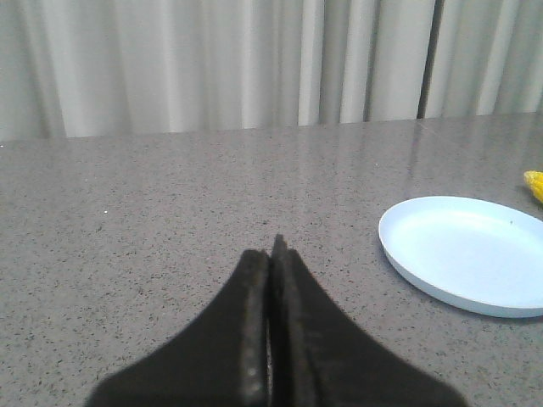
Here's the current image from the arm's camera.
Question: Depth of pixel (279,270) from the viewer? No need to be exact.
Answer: approx. 11 centimeters

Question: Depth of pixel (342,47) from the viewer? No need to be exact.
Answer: approx. 76 centimeters

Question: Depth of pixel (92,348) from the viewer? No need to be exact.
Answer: approx. 31 centimeters

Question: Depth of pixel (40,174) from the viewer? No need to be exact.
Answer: approx. 59 centimeters

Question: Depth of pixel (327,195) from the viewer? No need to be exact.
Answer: approx. 53 centimeters

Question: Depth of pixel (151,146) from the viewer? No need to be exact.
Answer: approx. 69 centimeters

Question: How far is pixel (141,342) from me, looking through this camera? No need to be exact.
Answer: approx. 31 centimeters

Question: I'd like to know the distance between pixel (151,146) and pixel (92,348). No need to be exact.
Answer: approx. 42 centimeters

